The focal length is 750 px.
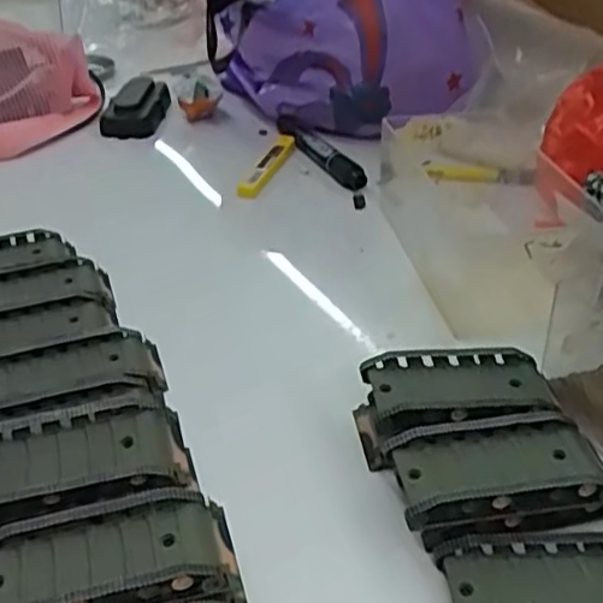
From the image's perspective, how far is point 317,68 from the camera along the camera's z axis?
687 mm

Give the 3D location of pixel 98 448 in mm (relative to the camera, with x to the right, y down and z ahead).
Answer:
(-93, 67, 343)

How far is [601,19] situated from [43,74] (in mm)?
581

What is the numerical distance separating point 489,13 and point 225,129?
0.261m

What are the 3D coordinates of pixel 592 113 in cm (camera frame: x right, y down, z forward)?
(20.6, -13.3, 53.9)

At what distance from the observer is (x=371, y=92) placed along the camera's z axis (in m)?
0.643

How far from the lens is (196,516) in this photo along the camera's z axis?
1.021 ft

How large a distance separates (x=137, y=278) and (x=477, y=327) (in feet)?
1.193

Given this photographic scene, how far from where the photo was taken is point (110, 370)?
1.331 feet

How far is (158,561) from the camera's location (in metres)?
0.289

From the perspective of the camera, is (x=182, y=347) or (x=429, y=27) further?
(x=182, y=347)

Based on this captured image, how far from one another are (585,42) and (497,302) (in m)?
0.293

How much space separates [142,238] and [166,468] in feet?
1.201

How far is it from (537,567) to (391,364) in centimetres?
11.7

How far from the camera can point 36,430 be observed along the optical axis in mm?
352

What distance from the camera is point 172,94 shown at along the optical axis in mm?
753

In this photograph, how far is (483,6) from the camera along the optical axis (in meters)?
0.647

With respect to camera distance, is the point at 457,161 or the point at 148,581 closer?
the point at 148,581

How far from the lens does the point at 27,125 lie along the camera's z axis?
0.666m

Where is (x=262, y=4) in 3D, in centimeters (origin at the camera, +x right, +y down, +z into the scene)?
(-3.4, -26.1, 65.9)

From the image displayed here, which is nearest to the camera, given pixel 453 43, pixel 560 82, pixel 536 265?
pixel 536 265

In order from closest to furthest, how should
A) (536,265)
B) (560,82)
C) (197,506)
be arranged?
1. (197,506)
2. (536,265)
3. (560,82)

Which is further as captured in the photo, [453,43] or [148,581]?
[453,43]
